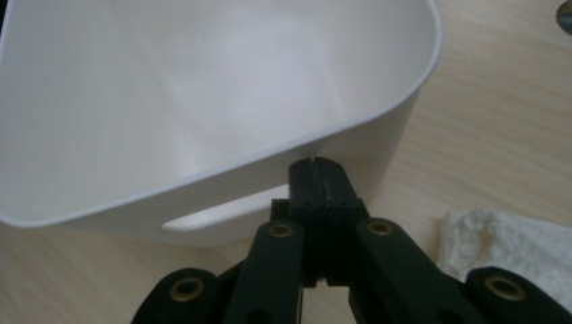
Is it point (216,95) or point (412,157) that's closer to the camera?
Point (412,157)
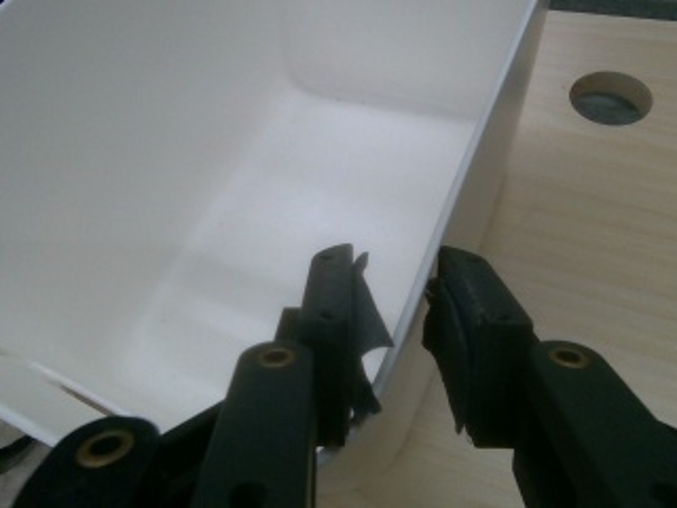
Is it point (443,140) or point (591,346) that's closer to the camera?
Point (591,346)
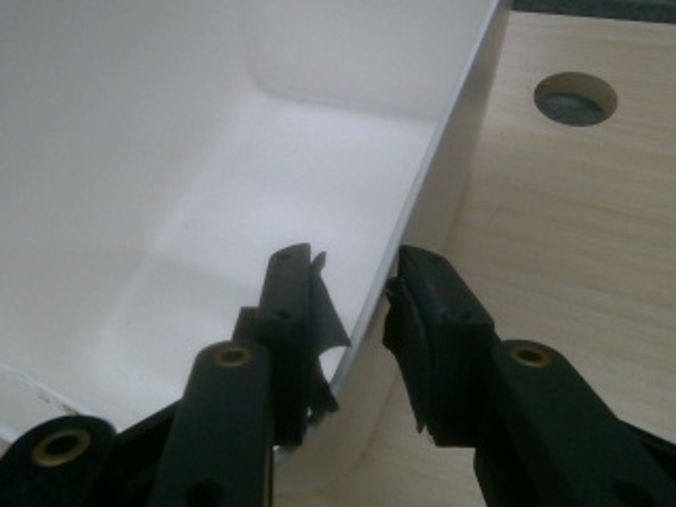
Is it point (617,379) or point (269,142) that's closer to the camera?
Point (617,379)
